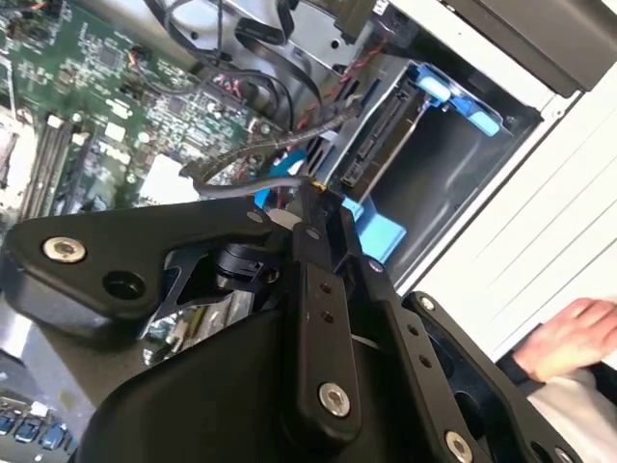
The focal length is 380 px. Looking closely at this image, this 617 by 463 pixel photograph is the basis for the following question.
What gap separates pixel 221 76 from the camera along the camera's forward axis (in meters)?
0.30

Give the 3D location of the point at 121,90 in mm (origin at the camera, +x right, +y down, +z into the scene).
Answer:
(-148, -112, 303)

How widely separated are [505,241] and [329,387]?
1.291 ft

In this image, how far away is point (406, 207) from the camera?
261mm

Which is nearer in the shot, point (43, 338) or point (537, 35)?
point (43, 338)

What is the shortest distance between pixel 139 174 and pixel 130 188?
1.7 cm

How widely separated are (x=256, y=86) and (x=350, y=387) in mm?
286

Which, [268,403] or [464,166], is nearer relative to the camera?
[268,403]

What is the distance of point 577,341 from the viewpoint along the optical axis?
57.8 cm

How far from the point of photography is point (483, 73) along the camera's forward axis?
0.17 metres

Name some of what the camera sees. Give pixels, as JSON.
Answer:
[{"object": "black disk wire", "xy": [259, 185]}]

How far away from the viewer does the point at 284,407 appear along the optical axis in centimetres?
6.6

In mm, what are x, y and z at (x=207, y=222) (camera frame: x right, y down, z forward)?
(-26, -2, 100)

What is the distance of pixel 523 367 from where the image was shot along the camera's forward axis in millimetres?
609

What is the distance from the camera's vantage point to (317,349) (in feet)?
0.24

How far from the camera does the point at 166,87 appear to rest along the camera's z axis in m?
0.30

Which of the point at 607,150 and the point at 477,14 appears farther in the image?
the point at 607,150

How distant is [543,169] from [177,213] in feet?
1.24
